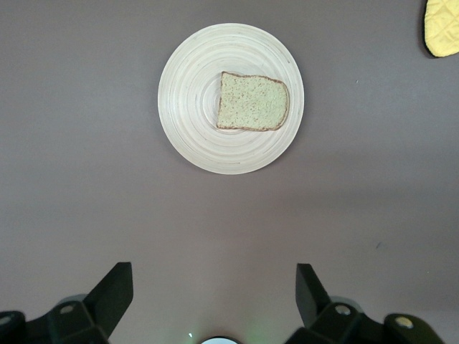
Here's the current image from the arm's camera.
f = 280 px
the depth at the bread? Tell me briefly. The camera is 57.1 cm from the bread.
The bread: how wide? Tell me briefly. Around 14.0 cm across.
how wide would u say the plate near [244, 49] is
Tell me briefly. The plate near [244, 49]: about 30.0 cm.
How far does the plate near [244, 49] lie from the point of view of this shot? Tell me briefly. 56.3 cm or so.
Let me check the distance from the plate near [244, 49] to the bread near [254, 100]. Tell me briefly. That's roughly 10.4 cm.
